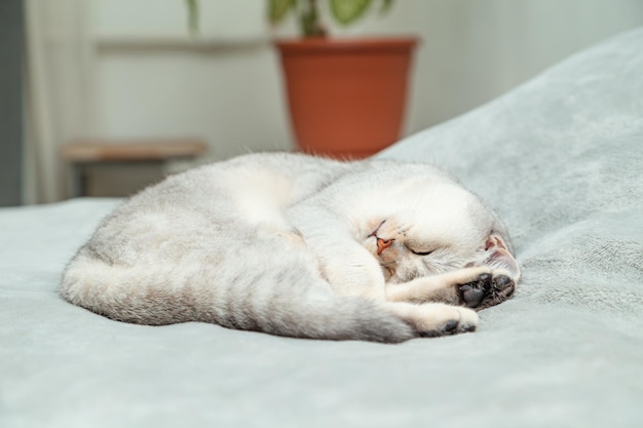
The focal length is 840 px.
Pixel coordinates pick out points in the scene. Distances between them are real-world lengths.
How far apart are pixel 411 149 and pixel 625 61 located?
1.71 ft

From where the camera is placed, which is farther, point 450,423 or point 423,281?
point 423,281

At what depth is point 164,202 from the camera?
1.45m

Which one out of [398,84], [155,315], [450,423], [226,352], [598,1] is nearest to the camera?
[450,423]

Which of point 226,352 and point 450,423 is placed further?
point 226,352

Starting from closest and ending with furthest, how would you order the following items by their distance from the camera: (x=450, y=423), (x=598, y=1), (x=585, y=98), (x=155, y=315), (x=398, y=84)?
1. (x=450, y=423)
2. (x=155, y=315)
3. (x=585, y=98)
4. (x=598, y=1)
5. (x=398, y=84)

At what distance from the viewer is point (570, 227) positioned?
1.53 meters

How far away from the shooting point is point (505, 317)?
1202 mm

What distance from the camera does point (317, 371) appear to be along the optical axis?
0.94 m

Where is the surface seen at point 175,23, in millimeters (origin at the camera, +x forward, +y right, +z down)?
(4320, -750, -979)

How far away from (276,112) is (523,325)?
3567 mm

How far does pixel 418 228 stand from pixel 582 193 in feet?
1.20

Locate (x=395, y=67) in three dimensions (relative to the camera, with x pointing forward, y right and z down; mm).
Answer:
(3826, 338, -667)

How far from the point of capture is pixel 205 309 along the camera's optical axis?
3.87 feet

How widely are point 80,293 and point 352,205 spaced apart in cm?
50

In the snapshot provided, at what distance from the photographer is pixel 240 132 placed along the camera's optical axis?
4566mm

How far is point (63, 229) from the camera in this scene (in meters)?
2.04

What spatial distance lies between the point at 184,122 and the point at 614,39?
2.82 meters

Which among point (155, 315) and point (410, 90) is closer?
point (155, 315)

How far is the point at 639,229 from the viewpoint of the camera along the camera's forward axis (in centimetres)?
142

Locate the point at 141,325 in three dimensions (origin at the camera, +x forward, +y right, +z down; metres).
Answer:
(1.21, -0.26, 0.16)

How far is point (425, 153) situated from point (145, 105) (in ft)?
8.97

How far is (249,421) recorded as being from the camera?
33.2 inches
